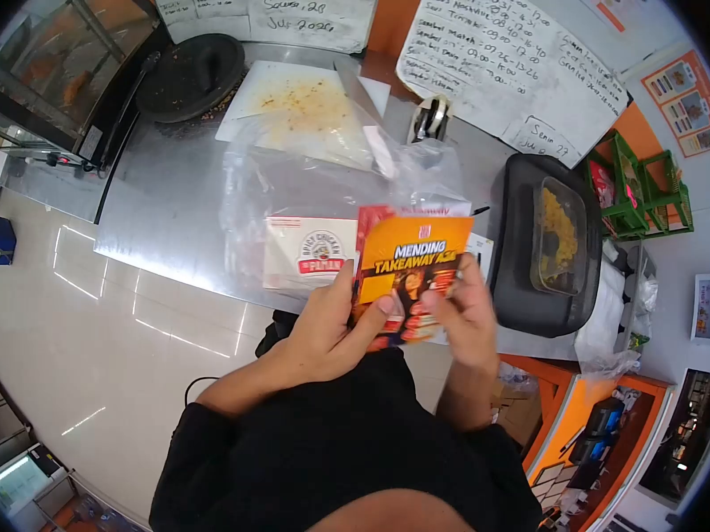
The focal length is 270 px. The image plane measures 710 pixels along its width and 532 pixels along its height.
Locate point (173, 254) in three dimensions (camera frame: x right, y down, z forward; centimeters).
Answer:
(-37.5, -2.6, 47.4)

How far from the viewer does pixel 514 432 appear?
3.692 feet

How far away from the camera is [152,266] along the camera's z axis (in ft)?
1.495

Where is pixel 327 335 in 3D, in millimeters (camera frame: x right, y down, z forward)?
(-22, 57, 218)

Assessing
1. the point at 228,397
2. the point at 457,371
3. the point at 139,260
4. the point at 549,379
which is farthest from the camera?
the point at 549,379

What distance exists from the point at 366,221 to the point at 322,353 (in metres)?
0.115

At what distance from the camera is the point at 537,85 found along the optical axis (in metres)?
0.426

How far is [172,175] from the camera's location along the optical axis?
48.3 centimetres

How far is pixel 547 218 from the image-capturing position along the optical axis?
58.3cm

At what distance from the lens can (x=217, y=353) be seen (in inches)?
51.07

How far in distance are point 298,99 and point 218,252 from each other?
37.5 centimetres

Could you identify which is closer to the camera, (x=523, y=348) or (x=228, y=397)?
(x=228, y=397)

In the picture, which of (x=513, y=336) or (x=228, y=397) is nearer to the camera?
(x=228, y=397)

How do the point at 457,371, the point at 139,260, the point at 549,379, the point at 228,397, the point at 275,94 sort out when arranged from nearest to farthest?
1. the point at 228,397
2. the point at 457,371
3. the point at 139,260
4. the point at 275,94
5. the point at 549,379

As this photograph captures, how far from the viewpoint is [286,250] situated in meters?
0.390

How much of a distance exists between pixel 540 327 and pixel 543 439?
46.5 centimetres

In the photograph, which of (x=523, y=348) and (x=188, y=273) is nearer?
(x=188, y=273)

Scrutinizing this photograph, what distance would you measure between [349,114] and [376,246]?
0.452m

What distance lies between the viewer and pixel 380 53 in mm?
570

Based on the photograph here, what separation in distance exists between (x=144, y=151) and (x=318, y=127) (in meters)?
0.437

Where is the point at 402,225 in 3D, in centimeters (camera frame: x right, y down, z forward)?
(3.6, -3.1, 20.5)

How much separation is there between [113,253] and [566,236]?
1151mm

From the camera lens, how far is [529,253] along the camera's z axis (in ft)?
1.885
